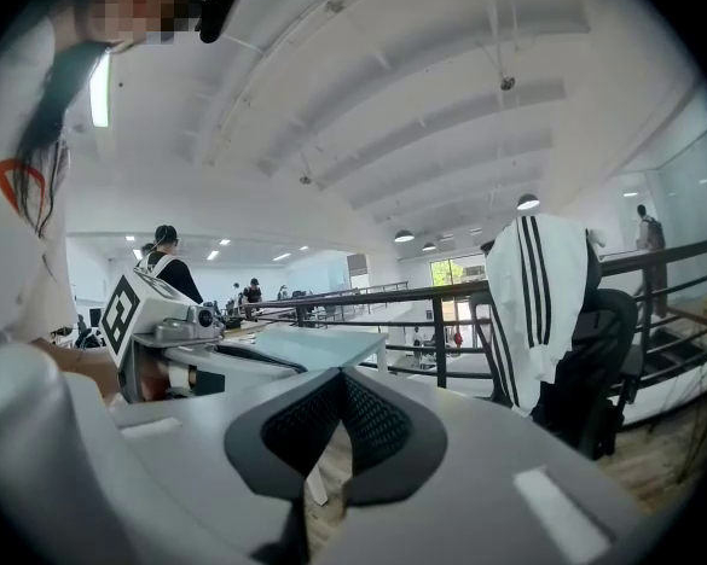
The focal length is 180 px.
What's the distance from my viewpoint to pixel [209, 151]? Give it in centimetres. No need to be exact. Around 192 cm.
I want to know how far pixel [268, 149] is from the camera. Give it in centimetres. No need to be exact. Around 256 cm.
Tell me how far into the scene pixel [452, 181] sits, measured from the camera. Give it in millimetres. Around 4214 mm.
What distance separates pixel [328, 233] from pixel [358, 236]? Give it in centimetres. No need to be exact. Around 132 cm.
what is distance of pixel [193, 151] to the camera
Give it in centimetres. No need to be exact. Around 181 cm.
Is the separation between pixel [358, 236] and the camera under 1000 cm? Yes.
